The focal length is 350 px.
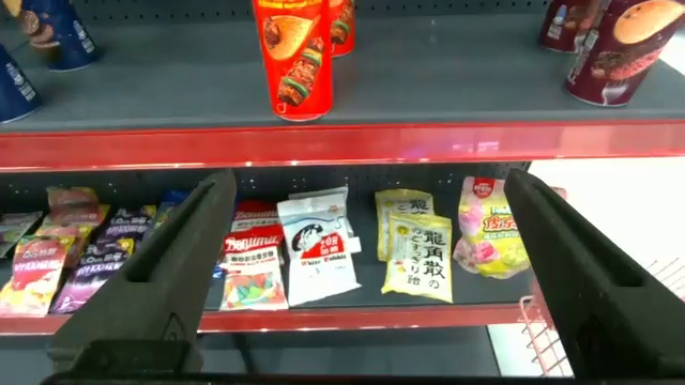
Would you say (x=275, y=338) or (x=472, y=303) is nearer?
(x=472, y=303)

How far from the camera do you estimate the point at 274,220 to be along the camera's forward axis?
0.765m

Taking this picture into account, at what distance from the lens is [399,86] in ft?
1.304

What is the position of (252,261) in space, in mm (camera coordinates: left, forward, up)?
(175, 696, -135)

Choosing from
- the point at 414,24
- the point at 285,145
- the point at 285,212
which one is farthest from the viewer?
the point at 285,212

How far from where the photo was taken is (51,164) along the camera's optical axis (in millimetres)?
372

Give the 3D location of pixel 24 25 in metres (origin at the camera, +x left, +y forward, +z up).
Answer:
(0.377, 0.418, 0.202)

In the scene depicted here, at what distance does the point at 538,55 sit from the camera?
451mm

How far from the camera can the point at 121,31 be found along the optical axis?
0.559 metres

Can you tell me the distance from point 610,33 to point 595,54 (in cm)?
2.1

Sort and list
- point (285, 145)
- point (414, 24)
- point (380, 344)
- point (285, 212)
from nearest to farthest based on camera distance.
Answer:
1. point (285, 145)
2. point (414, 24)
3. point (285, 212)
4. point (380, 344)

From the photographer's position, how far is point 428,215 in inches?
30.15

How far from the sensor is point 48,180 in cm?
83.4

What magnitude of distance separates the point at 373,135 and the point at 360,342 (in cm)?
80.9

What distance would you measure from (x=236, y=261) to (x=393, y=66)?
1.583ft

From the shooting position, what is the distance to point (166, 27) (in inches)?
22.14

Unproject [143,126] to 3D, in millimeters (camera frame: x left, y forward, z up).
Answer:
(200, 356, 68)

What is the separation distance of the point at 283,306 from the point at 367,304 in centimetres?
15.8

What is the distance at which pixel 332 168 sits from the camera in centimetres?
78.7

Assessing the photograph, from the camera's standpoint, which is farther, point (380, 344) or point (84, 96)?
point (380, 344)

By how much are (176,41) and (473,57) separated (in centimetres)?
42.3

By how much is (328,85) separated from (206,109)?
13.5 centimetres
